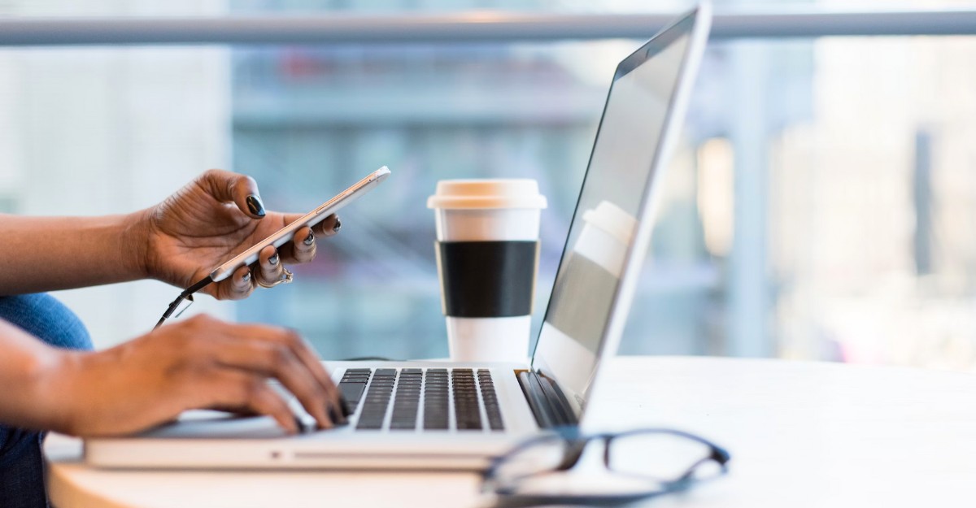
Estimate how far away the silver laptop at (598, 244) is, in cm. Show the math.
Edges: (84, 460), (709, 16)
Physical span ≈ 42.9 cm
Span in pixels = √((709 − 84)² + (460 − 16)²) = 767 px
Focal length ≈ 800 px
Depth = focal length × physical span / span in pixels = 800 × 42.9 / 767 = 44.7 cm
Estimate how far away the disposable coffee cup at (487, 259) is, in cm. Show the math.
Edges: (487, 179), (487, 362)
Physical span ≈ 17.6 cm
Span in pixels = 362 − 179 = 183 px
Depth = focal length × physical span / span in pixels = 800 × 17.6 / 183 = 76.9 cm
